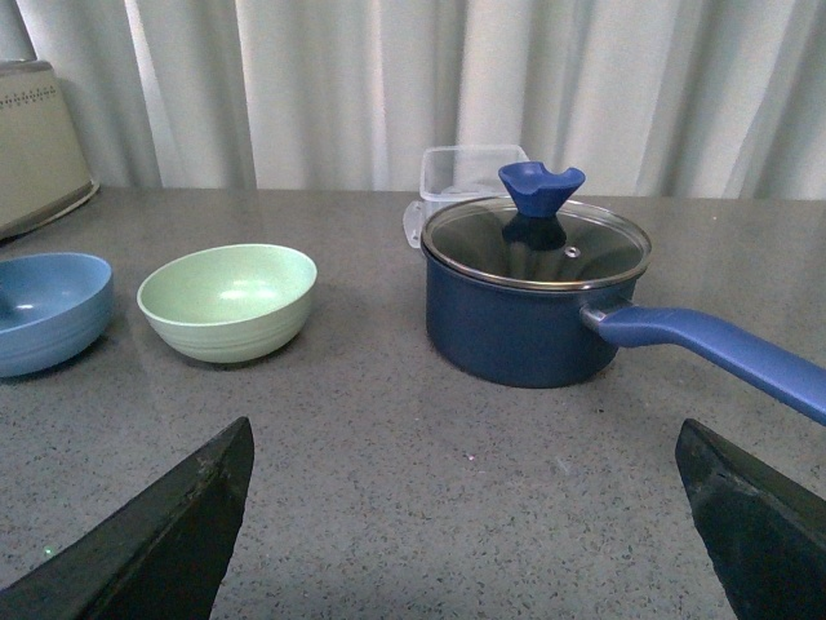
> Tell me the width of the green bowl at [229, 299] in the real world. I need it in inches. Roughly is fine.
5 inches
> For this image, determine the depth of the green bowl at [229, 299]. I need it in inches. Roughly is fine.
18 inches
